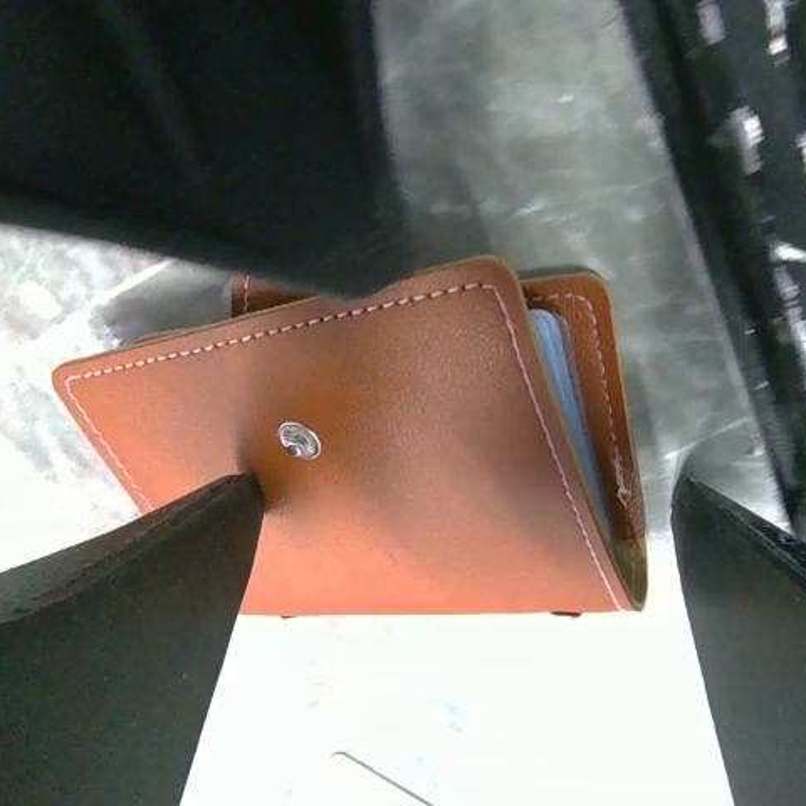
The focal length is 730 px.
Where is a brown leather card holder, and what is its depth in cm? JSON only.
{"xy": [376, 398], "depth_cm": 12.7}
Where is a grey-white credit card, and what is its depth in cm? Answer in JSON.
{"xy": [549, 328], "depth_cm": 12.2}
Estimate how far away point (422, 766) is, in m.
0.218
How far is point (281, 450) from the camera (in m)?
0.140
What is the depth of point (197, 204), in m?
0.080
